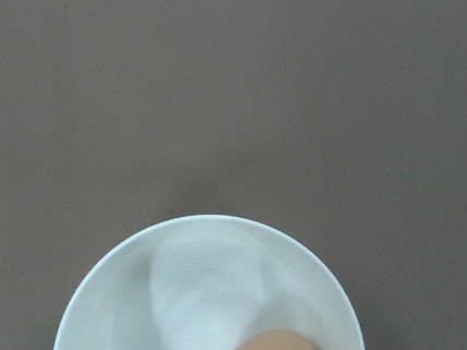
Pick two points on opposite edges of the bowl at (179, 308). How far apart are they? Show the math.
Physical size ≈ 10.8 cm
Edges: (69, 304), (350, 304)
Apparent size = 350 − 69 = 281 px
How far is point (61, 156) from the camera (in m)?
0.239
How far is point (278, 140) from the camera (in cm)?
24.5
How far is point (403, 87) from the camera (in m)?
0.250
